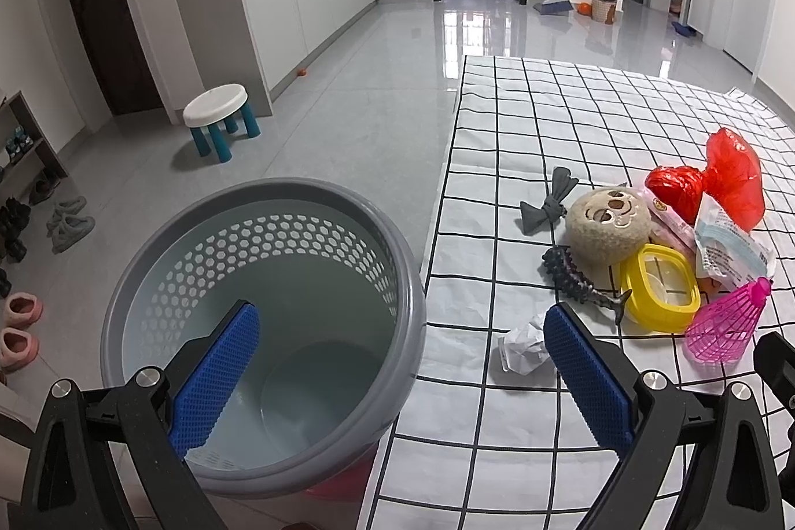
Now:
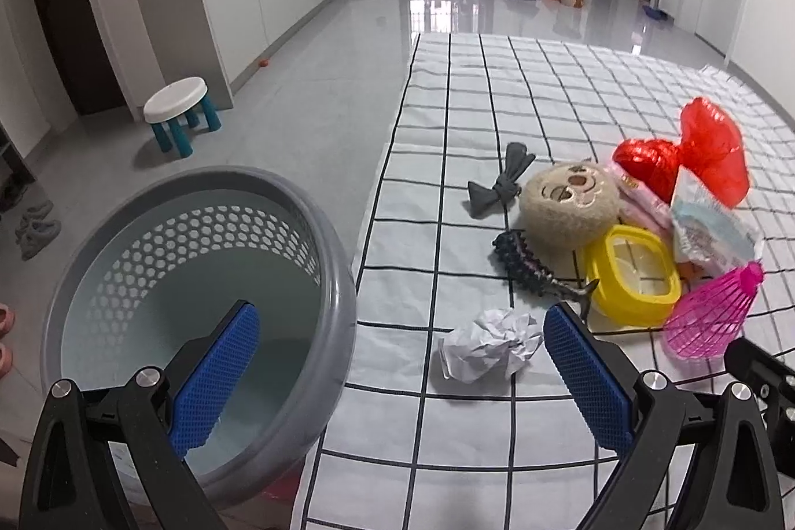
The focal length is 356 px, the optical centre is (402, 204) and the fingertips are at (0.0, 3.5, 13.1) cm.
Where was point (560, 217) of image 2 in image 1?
[602, 236]
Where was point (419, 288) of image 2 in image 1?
[480, 294]
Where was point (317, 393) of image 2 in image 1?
[397, 383]
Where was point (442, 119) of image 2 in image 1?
[494, 142]
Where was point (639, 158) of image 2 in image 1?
[668, 184]
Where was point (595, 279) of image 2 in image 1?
[628, 290]
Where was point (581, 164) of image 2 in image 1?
[618, 189]
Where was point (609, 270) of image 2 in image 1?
[640, 282]
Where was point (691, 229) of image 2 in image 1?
[711, 249]
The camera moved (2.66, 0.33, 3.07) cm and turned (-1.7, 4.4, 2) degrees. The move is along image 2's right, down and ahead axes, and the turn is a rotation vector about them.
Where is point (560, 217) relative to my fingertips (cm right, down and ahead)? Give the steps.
Match in image 1: (602, 236)
Lens distortion: too large to triangulate
Depth by eye ~ 19.4 cm
Right of the camera ~ 9.3 cm
Down from the camera ~ 0.7 cm
Offset = (right, down, depth) - fingertips = (9.3, 0.7, 19.4) - (0.0, 3.5, 13.1) = (9.3, -2.8, 6.3) cm
Between the fingers? no
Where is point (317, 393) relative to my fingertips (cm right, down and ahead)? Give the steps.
Match in image 1: (397, 383)
Lens distortion: too large to triangulate
Depth by eye ~ 14.7 cm
Right of the camera ~ -4.0 cm
Down from the camera ~ 8.9 cm
Offset = (right, down, depth) - fingertips = (-4.0, 8.9, 14.7) - (0.0, 3.5, 13.1) = (-4.0, 5.4, 1.6) cm
Between the fingers? no
